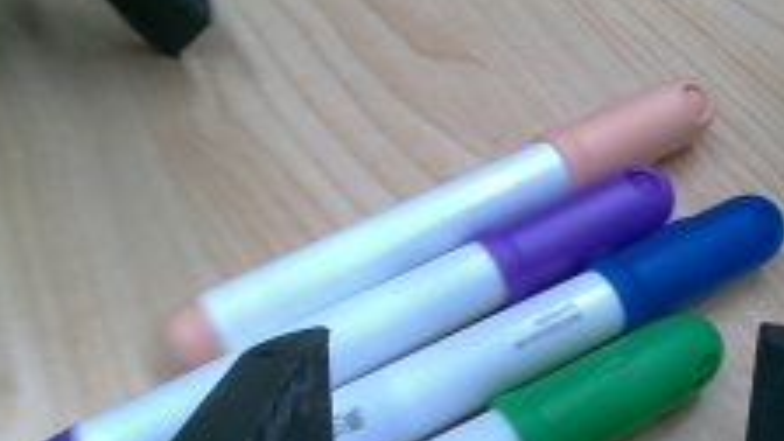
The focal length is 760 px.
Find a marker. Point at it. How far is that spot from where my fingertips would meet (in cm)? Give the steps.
Where the fingertips would meet: pixel (538, 370), depth ≈ 11.2 cm
Marker: pixel (635, 131), depth ≈ 17.2 cm
Ahead = object depth - fingertip depth = 17.2 - 11.2 = 6.0 cm
Right of the fingertips ≈ 2.7 cm
Down from the fingertips ≈ -5.0 cm
Distance = √(ahead² + right² + down²) = √(6.0² + 2.7² + (-5.0)²) = 8.3 cm
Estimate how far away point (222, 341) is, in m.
0.14
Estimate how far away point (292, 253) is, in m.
0.15
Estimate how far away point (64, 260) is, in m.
0.16
